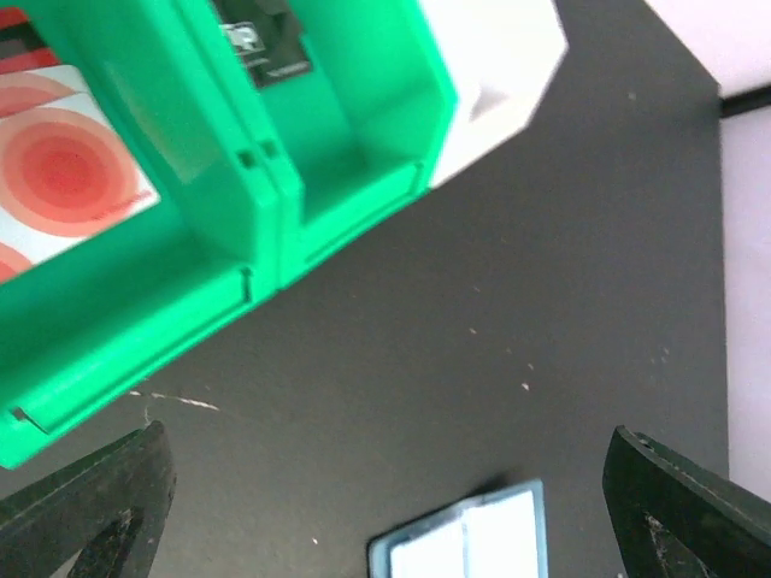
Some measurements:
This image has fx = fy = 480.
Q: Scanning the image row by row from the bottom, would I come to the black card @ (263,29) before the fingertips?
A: No.
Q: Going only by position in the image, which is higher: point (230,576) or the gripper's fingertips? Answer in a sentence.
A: The gripper's fingertips are higher in the image.
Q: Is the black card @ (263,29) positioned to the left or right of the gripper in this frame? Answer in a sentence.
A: Compared with the jaws, the black card @ (263,29) is off to the left.
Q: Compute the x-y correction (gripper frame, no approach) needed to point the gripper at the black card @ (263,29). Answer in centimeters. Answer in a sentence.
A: The sideways and vertical offset from the gripper's axis to the black card @ (263,29) is 7.2 centimeters to the left and 9.1 centimeters up.
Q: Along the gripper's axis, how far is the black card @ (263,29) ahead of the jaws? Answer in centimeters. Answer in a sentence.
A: Along the gripper's pointing direction, the black card @ (263,29) lies ahead of the fingertips by 22.2 centimeters.
